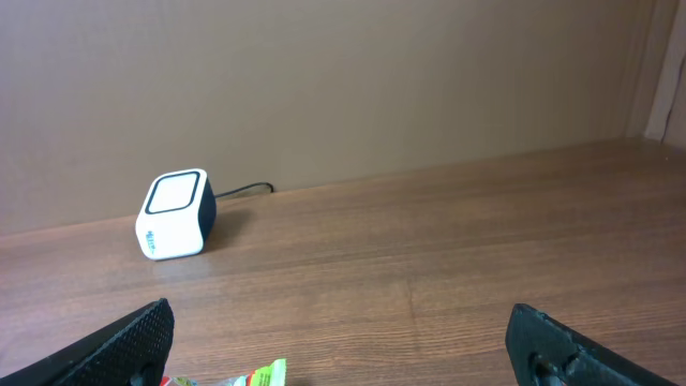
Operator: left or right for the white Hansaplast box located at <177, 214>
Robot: left
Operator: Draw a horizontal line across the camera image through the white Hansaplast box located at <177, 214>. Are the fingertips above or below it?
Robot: below
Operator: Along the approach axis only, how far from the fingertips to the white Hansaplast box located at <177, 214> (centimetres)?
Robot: 34.1
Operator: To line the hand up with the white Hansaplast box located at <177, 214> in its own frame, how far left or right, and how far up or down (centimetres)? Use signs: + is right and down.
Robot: -22.3, 15.3
